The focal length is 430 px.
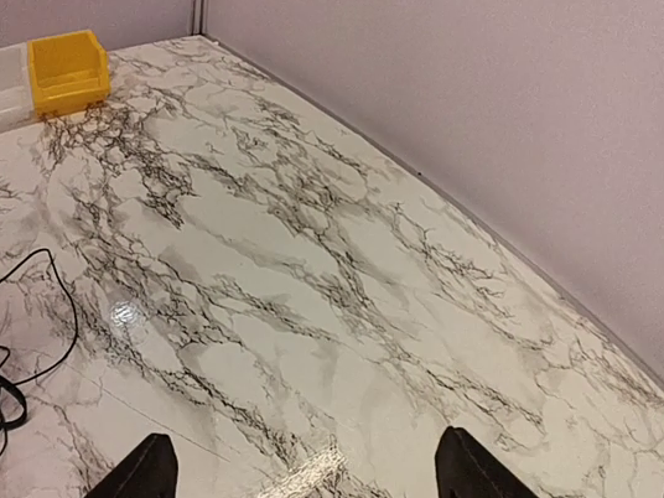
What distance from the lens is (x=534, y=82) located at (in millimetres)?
429

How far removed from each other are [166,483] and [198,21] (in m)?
1.005

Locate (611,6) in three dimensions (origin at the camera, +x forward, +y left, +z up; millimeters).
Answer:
(325, -291, 243)

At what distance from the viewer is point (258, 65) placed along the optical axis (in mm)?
786

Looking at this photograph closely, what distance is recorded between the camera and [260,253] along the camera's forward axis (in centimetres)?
42.1

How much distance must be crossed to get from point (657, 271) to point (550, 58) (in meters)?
0.269

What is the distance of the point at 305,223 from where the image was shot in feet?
1.525

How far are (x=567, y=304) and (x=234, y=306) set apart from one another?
0.384 m

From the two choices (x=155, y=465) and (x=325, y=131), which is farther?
(x=325, y=131)

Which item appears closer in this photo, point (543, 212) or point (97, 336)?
point (97, 336)

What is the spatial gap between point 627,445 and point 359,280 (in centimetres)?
33.7

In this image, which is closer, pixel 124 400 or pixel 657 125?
pixel 124 400

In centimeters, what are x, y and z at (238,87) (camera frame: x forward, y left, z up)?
(67.2, 15.5, 27.2)

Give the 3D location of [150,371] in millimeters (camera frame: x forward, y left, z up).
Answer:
(305, 141, -97)

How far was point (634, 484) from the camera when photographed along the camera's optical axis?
0.996 feet

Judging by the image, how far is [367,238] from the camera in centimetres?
46.9

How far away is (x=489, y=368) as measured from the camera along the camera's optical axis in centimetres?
37.7

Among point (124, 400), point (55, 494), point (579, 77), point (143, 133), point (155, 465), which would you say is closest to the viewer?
point (155, 465)

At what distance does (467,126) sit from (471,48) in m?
0.101

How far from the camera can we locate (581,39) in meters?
0.365

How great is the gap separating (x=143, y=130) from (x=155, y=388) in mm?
378

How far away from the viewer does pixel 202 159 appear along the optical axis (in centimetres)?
51.2

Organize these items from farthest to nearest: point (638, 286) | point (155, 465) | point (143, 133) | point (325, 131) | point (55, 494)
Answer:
point (325, 131) > point (143, 133) > point (638, 286) > point (55, 494) > point (155, 465)
